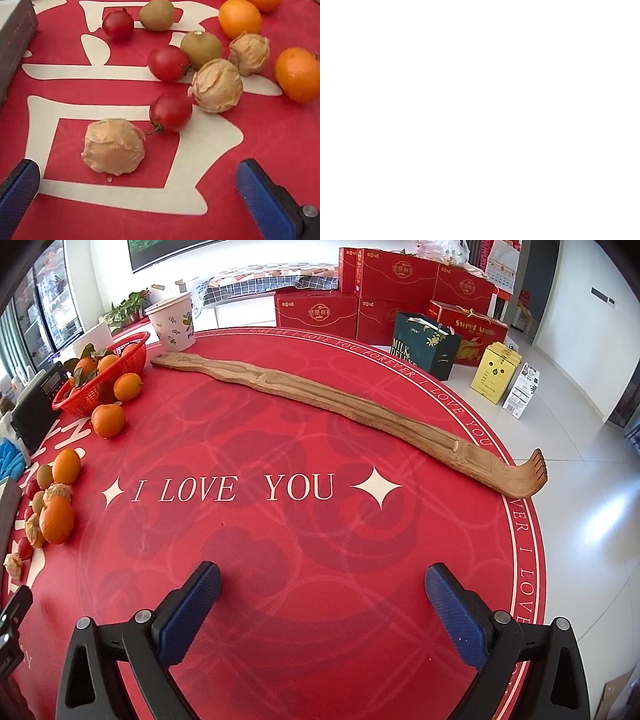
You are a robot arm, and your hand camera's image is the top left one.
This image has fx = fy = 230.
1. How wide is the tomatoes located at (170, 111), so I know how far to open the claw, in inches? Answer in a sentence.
The tomatoes located at (170, 111) measures 0.9 in across.
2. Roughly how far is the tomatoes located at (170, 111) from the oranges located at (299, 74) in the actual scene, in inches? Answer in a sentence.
The tomatoes located at (170, 111) and the oranges located at (299, 74) are 3.4 in apart.
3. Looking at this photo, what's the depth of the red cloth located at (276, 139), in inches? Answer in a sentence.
From the lens, the red cloth located at (276, 139) is about 4.8 in away.
